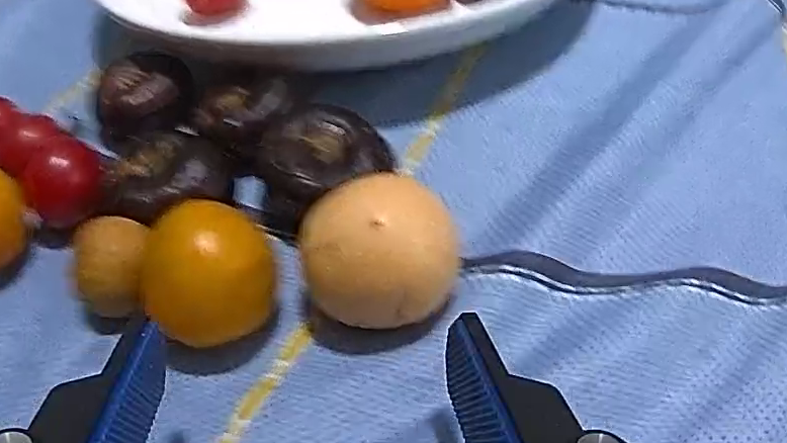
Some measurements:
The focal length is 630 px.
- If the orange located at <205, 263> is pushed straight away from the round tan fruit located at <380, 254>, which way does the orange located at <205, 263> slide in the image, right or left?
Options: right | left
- left
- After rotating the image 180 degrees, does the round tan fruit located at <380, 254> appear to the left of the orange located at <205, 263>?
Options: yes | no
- yes
